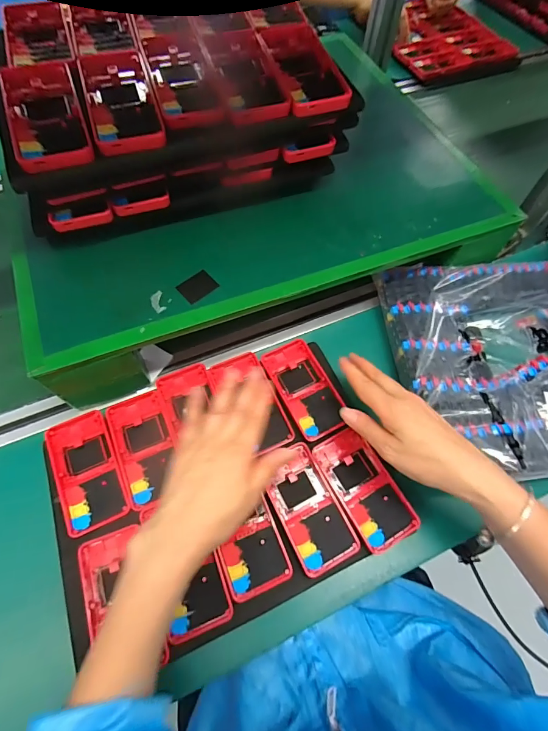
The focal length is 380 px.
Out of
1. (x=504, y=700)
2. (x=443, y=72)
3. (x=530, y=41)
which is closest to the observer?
(x=504, y=700)

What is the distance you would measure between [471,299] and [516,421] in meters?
0.170

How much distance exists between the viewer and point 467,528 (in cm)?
39.6

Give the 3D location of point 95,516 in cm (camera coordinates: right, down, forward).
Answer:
(-18.4, 15.6, 38.8)

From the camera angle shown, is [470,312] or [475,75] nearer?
[470,312]

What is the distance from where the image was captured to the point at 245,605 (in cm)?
35.4

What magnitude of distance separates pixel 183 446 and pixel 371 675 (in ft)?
0.916

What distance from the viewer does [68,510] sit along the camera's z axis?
38.4cm

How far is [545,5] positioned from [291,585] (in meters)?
1.439

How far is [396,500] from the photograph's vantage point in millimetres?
401

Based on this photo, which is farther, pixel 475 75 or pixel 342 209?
pixel 475 75

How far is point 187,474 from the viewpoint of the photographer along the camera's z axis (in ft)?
1.066

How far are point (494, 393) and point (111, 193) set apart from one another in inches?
18.36

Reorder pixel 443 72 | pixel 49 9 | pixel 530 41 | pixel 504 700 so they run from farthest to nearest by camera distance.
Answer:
1. pixel 530 41
2. pixel 443 72
3. pixel 49 9
4. pixel 504 700

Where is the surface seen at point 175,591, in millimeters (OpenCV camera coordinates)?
(-75, 171, 284)

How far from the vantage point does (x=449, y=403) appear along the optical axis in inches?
16.52

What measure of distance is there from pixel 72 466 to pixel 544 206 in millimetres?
691

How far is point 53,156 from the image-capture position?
0.324m

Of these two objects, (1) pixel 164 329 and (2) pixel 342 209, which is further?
(2) pixel 342 209

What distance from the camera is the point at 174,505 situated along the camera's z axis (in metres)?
0.310

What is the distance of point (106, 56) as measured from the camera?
377 millimetres

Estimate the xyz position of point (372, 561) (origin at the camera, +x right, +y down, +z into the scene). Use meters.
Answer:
(0.101, 0.201, 0.384)

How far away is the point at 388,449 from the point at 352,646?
21.1 cm
